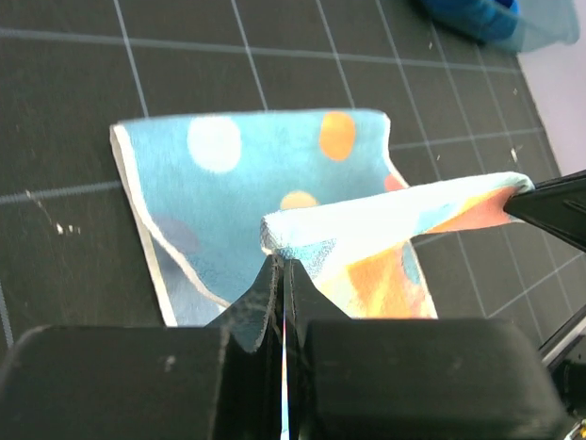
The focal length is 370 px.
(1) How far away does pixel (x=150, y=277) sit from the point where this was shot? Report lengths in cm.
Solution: ~24.2 centimeters
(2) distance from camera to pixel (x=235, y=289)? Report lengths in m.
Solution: ~0.263 meters
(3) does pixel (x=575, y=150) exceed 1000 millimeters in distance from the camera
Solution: nope
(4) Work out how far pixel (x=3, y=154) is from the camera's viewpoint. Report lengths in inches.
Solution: ~8.5 inches
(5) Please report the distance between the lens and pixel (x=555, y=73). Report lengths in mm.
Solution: ~650 millimeters
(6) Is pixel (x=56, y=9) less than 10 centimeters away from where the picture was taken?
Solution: nope
